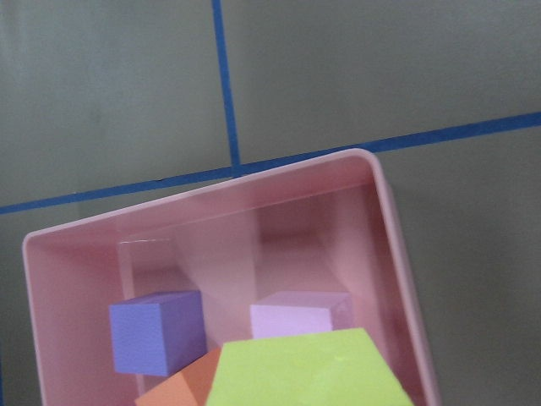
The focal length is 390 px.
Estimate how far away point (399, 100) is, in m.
0.318
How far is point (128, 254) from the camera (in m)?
0.432
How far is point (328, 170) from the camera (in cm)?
25.8
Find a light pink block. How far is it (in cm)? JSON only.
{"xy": [296, 312], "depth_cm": 28.5}
